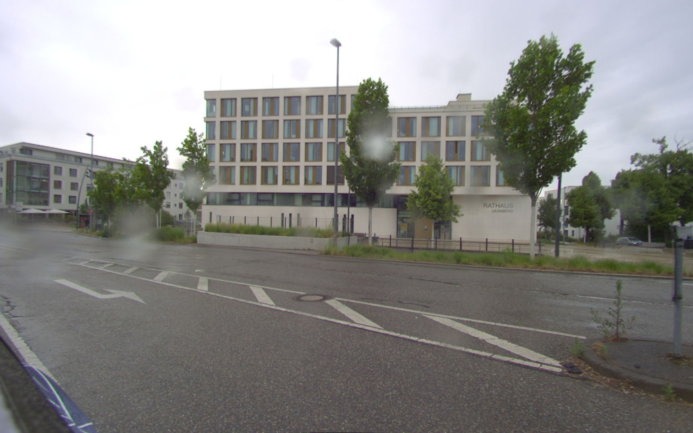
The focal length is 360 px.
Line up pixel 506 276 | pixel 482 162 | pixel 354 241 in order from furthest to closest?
1. pixel 482 162
2. pixel 354 241
3. pixel 506 276

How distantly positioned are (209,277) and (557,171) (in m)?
12.0

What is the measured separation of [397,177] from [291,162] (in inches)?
1440

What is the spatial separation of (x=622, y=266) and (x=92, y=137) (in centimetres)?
4331

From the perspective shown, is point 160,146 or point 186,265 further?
point 160,146

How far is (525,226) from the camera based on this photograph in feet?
154

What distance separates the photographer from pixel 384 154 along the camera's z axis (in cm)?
1733

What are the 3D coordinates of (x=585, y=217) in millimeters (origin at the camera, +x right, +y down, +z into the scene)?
(29033, 224, 42751)

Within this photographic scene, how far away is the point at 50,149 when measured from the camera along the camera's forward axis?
258 feet

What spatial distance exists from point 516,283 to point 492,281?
540 mm

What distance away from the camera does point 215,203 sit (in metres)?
53.7

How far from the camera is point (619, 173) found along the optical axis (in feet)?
203

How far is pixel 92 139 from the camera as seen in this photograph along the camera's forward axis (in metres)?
36.6

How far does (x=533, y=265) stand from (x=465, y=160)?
3802 cm

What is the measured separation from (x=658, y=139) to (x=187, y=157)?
6138cm

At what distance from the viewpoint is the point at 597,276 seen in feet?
33.6

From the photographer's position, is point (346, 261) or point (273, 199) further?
point (273, 199)

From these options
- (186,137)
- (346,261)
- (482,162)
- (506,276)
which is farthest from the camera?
(482,162)

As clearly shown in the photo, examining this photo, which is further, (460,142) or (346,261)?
(460,142)

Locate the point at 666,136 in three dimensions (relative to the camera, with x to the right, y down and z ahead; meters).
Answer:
(45.25, -10.60, 50.03)

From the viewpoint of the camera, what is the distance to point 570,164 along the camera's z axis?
12408 mm

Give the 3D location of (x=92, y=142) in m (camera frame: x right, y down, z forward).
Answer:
(-25.27, -7.19, 36.62)

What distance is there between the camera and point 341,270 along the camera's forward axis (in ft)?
37.0
